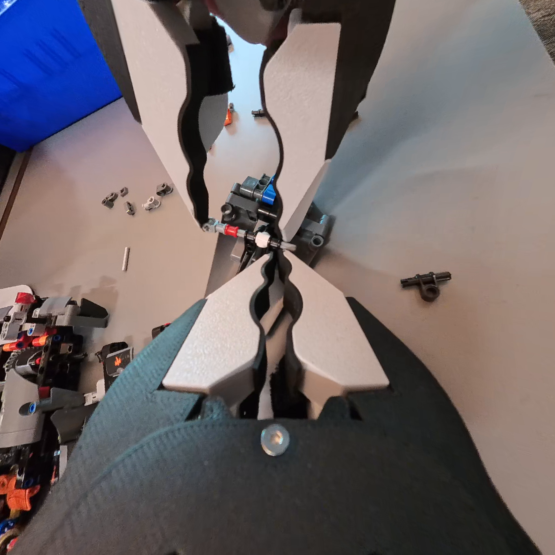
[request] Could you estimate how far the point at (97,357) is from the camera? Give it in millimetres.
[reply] 200 mm
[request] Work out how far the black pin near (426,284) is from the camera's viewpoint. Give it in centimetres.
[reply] 12.8 cm
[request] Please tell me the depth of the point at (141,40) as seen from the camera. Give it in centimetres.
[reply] 8.1 cm
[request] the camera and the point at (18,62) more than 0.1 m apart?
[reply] yes
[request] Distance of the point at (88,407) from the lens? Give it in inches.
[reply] 7.0 in
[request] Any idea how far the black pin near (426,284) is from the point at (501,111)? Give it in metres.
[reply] 0.121 m
